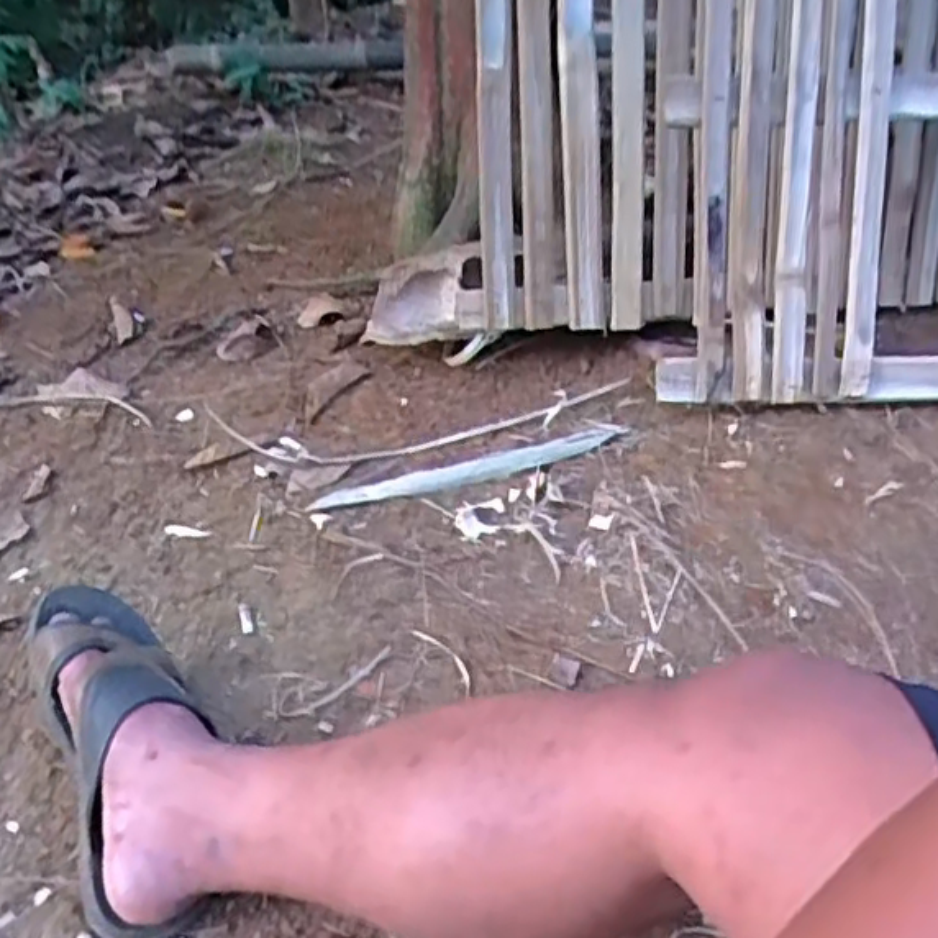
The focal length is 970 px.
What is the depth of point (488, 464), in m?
0.963
